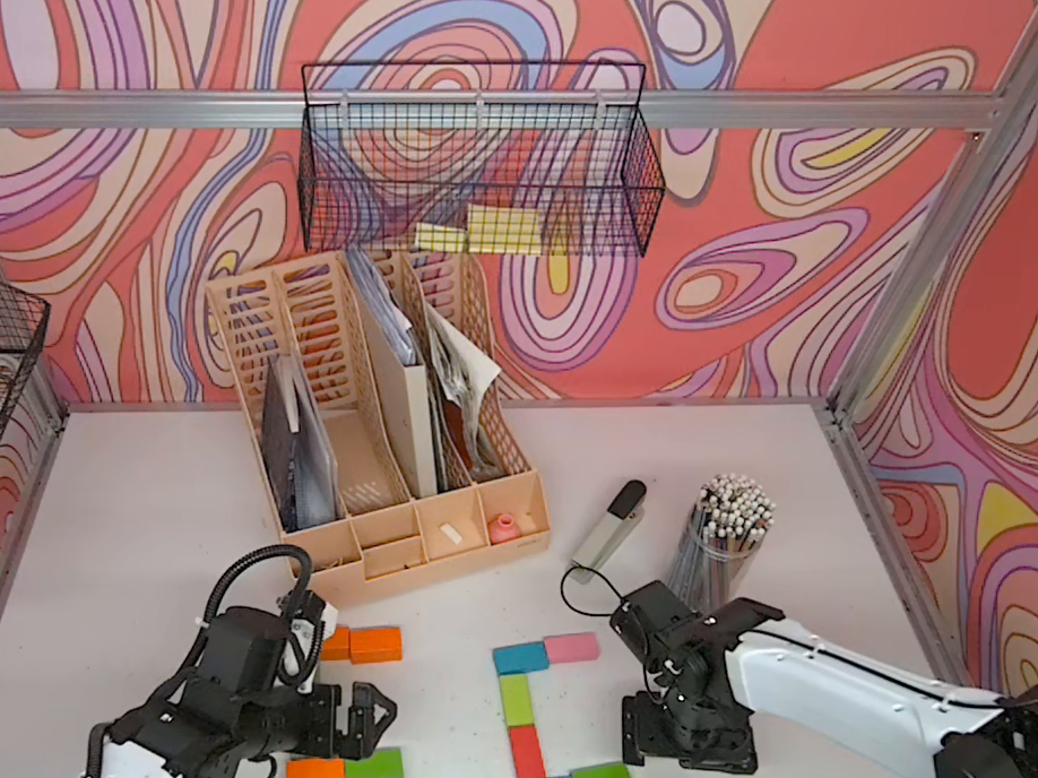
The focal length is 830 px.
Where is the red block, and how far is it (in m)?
(528, 754), 0.892 m
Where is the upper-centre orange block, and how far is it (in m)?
(385, 643), 0.971 m
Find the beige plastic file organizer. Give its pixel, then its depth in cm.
(391, 458), 105.1 cm
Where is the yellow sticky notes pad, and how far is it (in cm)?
(469, 236), 86.7 cm
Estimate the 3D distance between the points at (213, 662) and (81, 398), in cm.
74.4
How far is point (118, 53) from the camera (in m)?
0.888
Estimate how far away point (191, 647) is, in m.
0.670
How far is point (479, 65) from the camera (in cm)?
91.3
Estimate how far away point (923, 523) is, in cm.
110.2
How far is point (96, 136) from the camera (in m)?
0.954
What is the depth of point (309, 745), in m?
0.746
